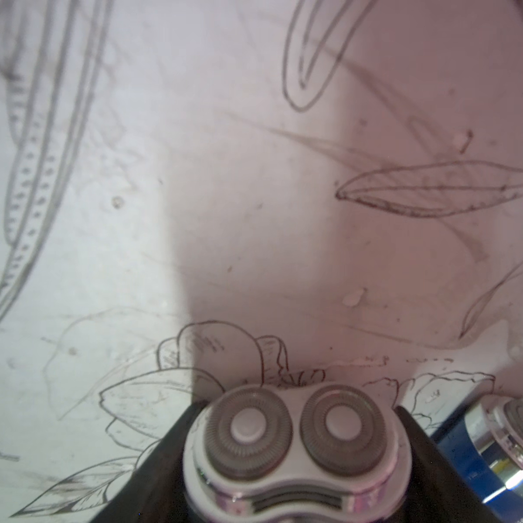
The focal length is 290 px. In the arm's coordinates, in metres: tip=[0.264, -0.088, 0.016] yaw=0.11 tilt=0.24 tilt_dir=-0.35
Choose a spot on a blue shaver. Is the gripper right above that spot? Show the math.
Blue shaver: at (292, 434)
Where the gripper would land: (292, 395)
Offset right in the image ≈ -0.004 m
Offset up in the image ≈ 0.025 m (measured parallel to the ground, though from here the point appears below the landing spot)
Image right, in the arm's axes = (cos(yaw), sin(yaw)) = (cos(0.11), sin(0.11)) = (0.994, 0.110)
Image up, in the arm's axes = (-sin(yaw), cos(yaw)) = (-0.110, 0.994)
Move = offset right · image right + offset up · image up = -0.004 · (0.994, 0.110) + 0.025 · (-0.110, 0.994) = (-0.007, 0.024) m
Target = tip + move = (0.264, -0.088) + (-0.007, 0.024) = (0.257, -0.064) m
Distance to move = √((-0.007)² + 0.024²) = 0.025 m
Lined up (within 0.02 m)? 0.025 ≥ 0.02, so no
